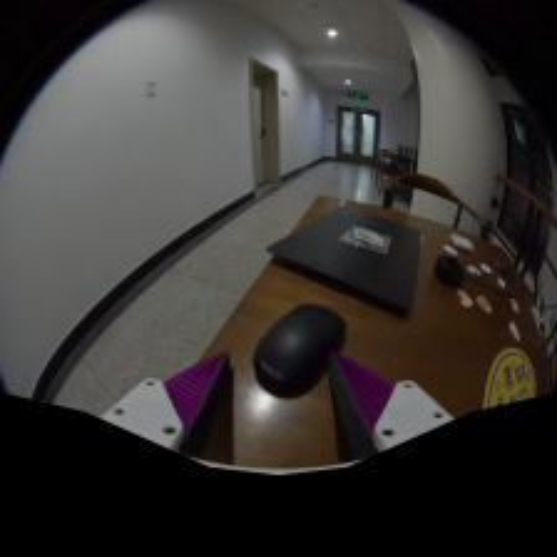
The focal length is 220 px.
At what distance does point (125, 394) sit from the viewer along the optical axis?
0.789 m

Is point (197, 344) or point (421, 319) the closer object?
point (421, 319)

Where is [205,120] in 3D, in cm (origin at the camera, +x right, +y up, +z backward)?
(-69.9, 148.7, -156.4)

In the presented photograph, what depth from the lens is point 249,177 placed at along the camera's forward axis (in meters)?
2.678

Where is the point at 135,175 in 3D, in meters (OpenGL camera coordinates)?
(-1.031, 0.736, -1.173)

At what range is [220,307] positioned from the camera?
4.412ft

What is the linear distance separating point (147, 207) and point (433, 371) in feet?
5.984

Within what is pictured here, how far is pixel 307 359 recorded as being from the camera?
167 mm

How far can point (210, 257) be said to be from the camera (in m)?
1.797

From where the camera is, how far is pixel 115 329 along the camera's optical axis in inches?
44.98

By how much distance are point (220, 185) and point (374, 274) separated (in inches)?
89.64

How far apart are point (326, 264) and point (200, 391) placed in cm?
24.8

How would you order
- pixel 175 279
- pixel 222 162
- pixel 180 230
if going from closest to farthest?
1. pixel 175 279
2. pixel 180 230
3. pixel 222 162

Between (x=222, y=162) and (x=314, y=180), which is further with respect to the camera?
(x=314, y=180)

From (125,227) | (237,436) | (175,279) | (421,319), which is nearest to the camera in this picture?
(237,436)

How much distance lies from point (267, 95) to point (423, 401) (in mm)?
3825

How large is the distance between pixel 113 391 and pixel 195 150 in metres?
1.983

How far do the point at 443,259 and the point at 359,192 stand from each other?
11.936 feet

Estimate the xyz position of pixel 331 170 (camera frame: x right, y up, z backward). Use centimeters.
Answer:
(135.8, 275.5, -499.3)

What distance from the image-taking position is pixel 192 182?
5.829ft

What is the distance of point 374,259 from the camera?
12.63 inches

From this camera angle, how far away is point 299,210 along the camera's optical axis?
2.631m

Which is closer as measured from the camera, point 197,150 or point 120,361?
point 120,361
